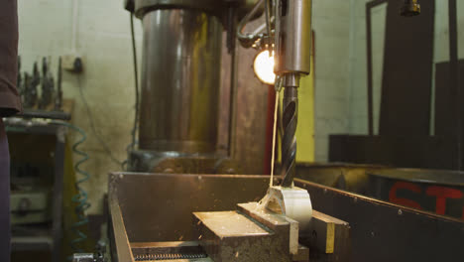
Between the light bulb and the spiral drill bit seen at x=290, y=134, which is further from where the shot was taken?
the light bulb

